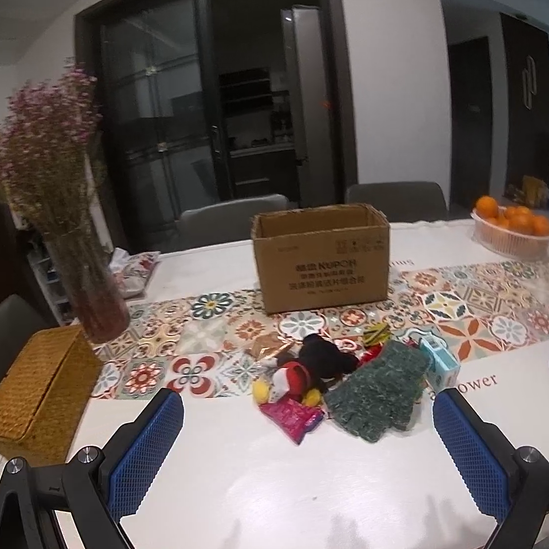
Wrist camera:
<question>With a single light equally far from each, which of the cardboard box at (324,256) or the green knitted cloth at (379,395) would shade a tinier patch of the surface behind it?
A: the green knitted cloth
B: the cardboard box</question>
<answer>A</answer>
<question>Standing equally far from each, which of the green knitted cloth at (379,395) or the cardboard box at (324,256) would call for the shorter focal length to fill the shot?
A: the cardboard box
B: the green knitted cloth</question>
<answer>A</answer>
